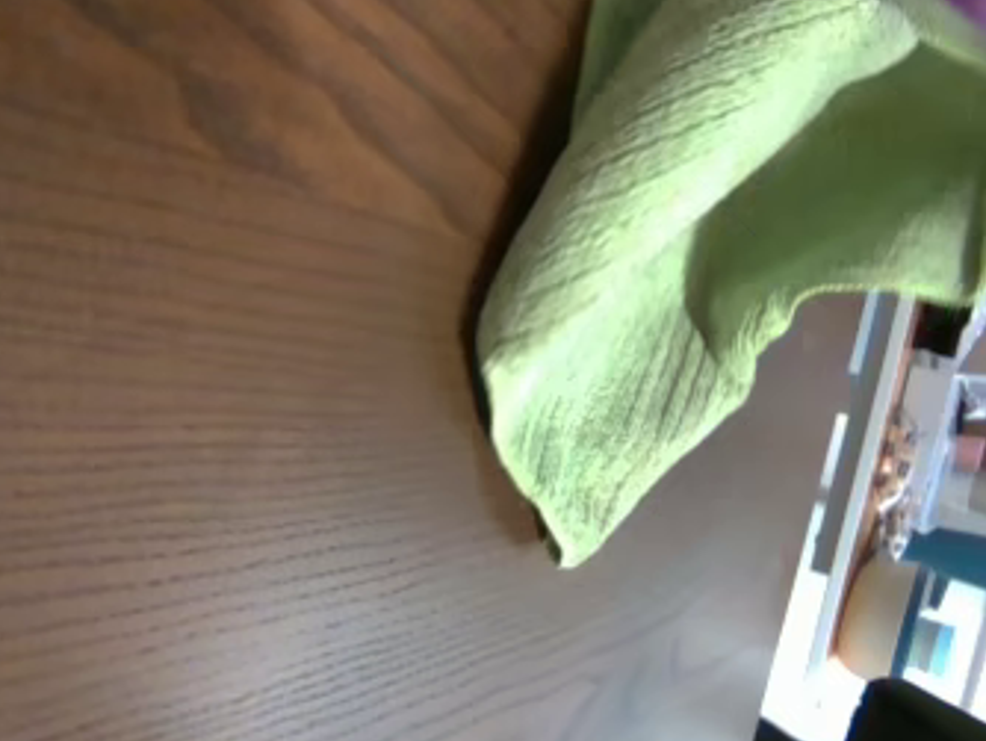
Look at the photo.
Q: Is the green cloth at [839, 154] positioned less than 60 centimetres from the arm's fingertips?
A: Yep.
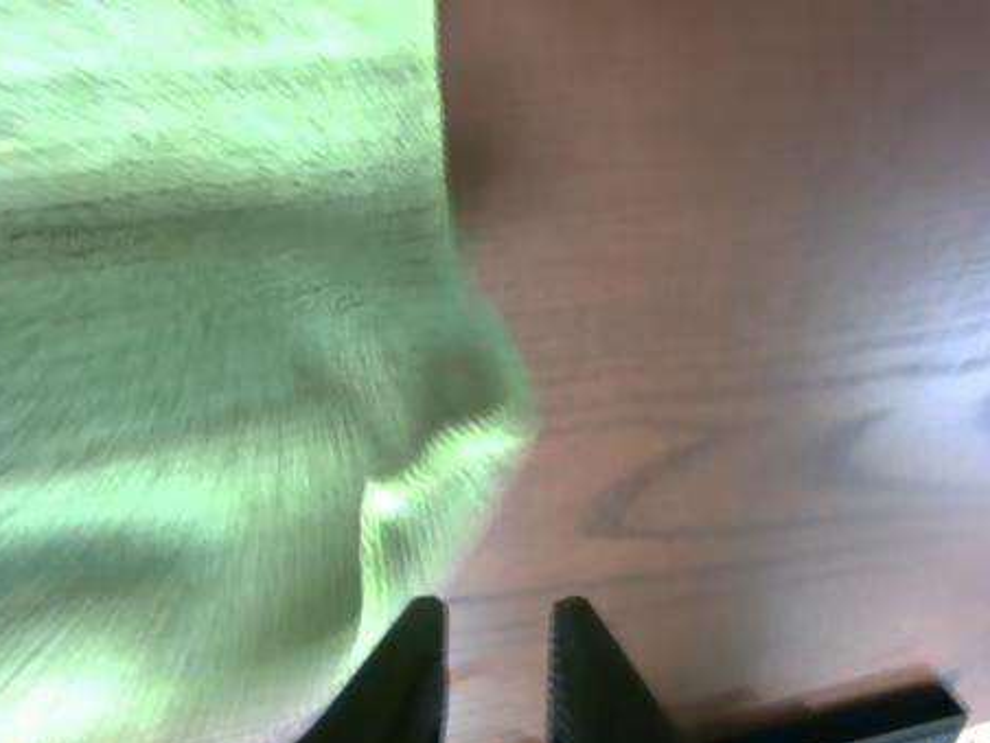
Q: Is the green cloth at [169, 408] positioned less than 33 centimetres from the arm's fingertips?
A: Yep.
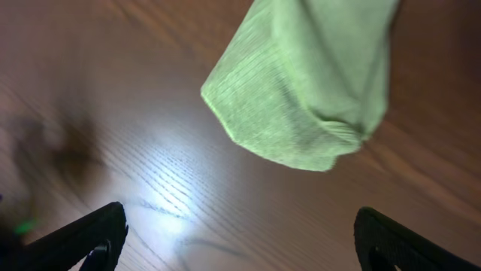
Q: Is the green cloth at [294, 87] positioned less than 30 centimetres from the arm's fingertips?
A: Yep.
